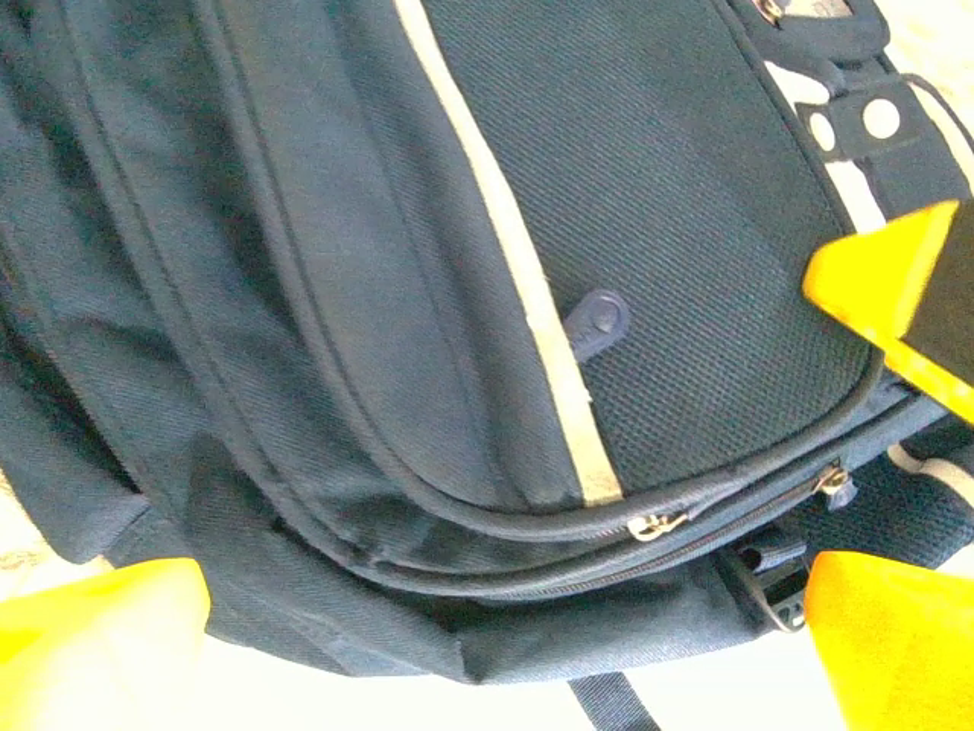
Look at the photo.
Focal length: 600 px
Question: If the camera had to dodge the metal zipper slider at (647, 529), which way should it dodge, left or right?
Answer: left

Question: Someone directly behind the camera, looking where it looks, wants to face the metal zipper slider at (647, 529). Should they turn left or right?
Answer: right

